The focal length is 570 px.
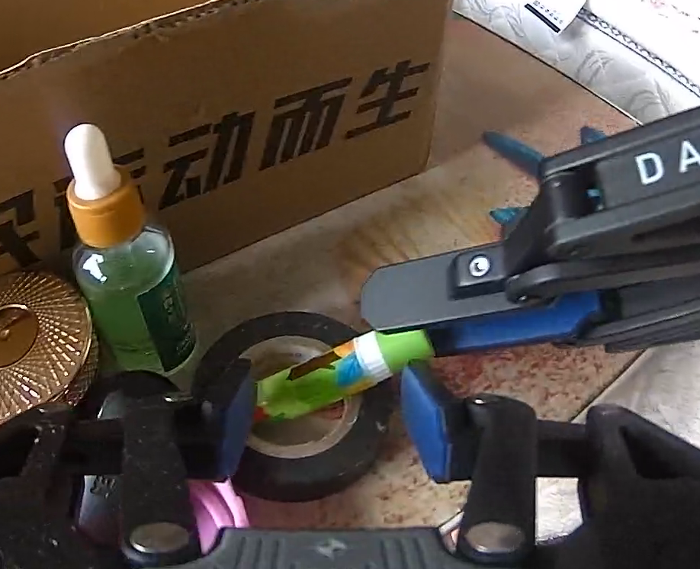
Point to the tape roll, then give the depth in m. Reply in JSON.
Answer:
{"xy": [363, 451], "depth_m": 0.178}

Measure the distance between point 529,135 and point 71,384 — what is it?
27.7 centimetres

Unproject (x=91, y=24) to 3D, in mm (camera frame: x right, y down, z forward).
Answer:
(-174, -174, 327)

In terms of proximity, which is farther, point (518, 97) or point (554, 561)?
point (518, 97)

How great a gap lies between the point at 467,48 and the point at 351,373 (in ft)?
1.002

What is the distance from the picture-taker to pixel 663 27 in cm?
41.6

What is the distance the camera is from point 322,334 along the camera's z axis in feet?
0.673

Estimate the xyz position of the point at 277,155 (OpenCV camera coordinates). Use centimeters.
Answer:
(-2.8, -5.1, 21.9)

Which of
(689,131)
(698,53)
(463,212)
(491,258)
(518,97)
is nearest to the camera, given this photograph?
(689,131)

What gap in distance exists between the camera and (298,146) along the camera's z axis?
8.73 inches

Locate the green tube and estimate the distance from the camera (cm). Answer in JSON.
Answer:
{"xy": [325, 379], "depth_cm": 17.7}

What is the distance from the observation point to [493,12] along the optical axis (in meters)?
0.592

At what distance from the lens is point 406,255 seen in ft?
0.827

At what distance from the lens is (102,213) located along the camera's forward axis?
148 mm

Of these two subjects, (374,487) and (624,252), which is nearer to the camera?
(624,252)

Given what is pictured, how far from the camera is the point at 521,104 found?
0.340 metres

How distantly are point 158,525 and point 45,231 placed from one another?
14.8 centimetres

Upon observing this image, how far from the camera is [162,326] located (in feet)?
0.607

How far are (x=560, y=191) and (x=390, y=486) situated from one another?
0.394 ft
